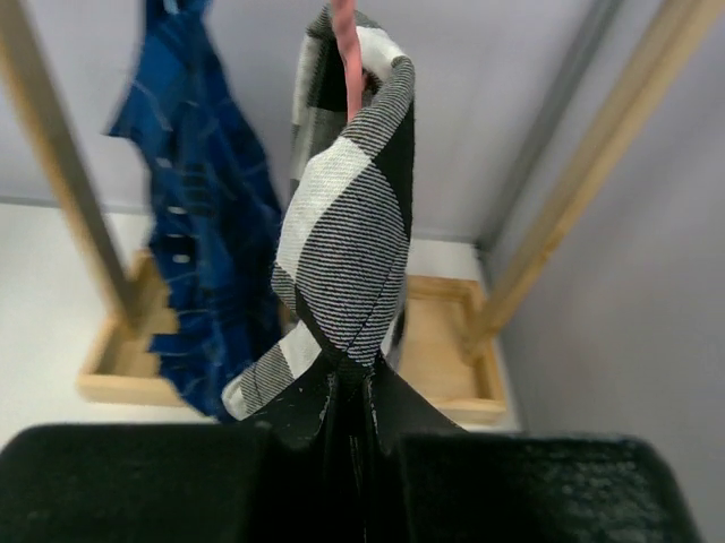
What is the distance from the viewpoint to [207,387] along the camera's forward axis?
1.815 ft

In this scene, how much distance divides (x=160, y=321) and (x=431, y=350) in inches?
16.73

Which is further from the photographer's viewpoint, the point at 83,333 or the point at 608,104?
the point at 83,333

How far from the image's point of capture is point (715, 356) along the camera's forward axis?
1.316 feet

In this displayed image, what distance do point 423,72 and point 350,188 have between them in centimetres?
64.2

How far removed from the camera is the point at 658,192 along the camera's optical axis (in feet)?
1.58

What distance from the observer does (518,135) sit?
75.5 cm

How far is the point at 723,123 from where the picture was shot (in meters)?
0.41

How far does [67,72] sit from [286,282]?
2.456 feet

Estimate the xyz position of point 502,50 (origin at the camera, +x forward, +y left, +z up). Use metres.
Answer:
(0.647, -0.206, 0.331)

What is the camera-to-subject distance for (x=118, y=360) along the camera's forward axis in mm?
629

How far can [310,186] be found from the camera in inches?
4.14

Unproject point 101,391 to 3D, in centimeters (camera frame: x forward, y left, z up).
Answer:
(57.1, 33.9, -15.2)

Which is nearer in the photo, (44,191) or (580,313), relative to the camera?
(580,313)

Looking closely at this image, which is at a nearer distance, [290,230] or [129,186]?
[290,230]

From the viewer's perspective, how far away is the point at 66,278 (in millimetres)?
712

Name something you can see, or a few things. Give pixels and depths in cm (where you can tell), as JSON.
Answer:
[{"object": "shirt", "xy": [346, 249], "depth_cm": 10.4}, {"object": "pink hanger wire", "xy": [349, 69]}]

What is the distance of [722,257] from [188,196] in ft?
1.52
